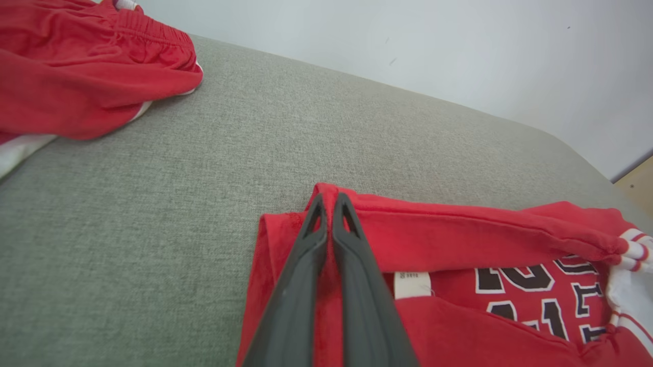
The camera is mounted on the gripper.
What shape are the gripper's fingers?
Long and tapered, narrowing towards the tips
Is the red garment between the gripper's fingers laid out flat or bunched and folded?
Bunched and folded
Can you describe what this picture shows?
A dark two-fingered gripper is over a red jersey with black and white lettering on a grey-green surface, with more red fabric at the upper left and a pale wall behind.
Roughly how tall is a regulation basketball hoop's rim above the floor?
It is about 3 metres, or 10 feet, above the floor.
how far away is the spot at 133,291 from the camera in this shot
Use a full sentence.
The spot at 133,291 sits 4.0 inches from the camera.
